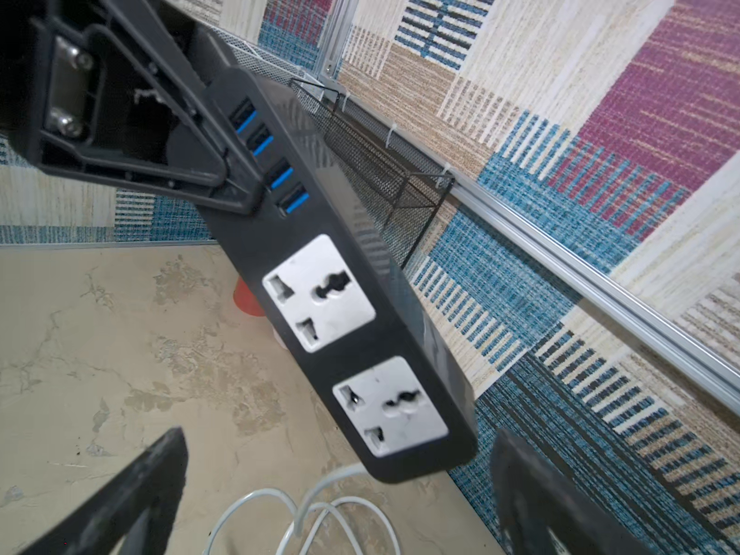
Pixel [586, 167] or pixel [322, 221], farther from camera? pixel [586, 167]
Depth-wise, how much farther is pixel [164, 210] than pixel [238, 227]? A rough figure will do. approx. 21 inches
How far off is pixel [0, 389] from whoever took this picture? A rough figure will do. approx. 13 inches
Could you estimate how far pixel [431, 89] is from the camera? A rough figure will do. approx. 22 inches
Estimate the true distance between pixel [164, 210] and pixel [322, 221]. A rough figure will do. approx. 28 inches
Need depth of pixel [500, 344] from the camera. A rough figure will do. approx. 21 inches
